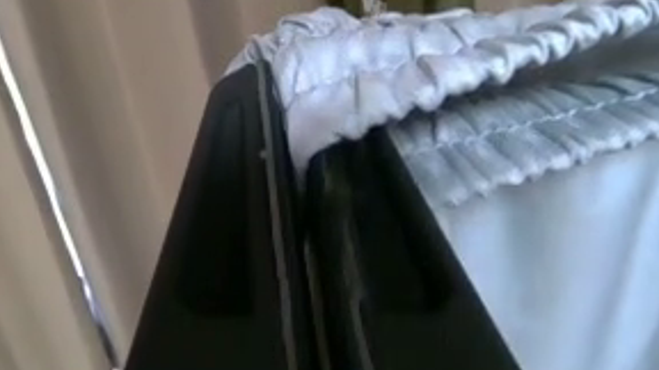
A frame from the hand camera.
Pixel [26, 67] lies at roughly 66.2cm from the camera.
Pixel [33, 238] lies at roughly 78.6cm from the camera.
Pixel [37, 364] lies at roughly 90.5cm from the camera.
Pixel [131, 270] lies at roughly 87.6cm from the camera.
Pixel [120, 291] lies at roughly 88.9cm from the camera.
